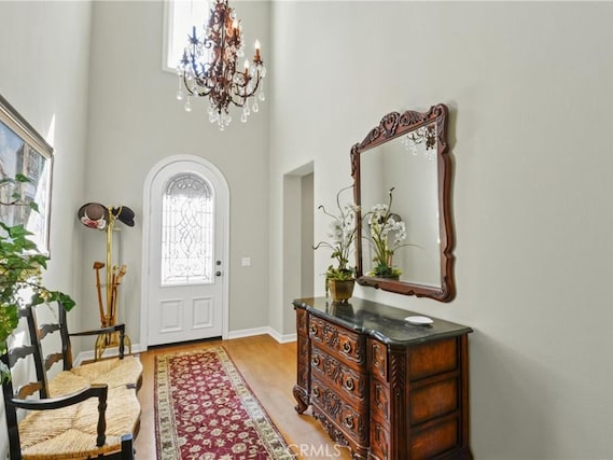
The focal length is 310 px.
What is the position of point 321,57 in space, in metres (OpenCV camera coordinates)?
(0.16, -1.93, 3.50)

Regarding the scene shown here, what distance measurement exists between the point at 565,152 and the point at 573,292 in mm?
647

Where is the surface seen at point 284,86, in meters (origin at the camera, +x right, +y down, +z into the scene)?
(-0.31, -2.02, 4.39)

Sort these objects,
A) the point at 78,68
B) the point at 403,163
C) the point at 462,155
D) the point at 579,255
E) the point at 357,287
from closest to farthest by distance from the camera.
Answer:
the point at 579,255
the point at 462,155
the point at 403,163
the point at 357,287
the point at 78,68

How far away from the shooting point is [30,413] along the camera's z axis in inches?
73.9

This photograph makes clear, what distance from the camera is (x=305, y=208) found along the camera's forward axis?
4.72m

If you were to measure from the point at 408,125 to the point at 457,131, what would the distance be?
0.38 metres

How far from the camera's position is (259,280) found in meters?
4.71

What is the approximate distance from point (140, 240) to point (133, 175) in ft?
2.81

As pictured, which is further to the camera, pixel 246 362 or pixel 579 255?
pixel 246 362

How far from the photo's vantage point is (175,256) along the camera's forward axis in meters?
4.18

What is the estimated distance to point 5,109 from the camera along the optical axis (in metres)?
1.66

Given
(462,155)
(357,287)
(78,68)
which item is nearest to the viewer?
(462,155)

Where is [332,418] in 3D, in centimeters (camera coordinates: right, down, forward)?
(17, 127, 212)

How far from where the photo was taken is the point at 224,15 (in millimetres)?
2498

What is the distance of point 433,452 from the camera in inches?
68.6

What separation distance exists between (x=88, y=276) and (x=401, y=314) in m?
3.62

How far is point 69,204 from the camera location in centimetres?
324

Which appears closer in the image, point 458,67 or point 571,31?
point 571,31

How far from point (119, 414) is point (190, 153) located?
11.0 ft

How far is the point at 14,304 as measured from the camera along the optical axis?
2.75 feet

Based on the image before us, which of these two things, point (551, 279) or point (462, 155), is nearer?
point (551, 279)

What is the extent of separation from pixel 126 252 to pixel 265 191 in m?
2.09
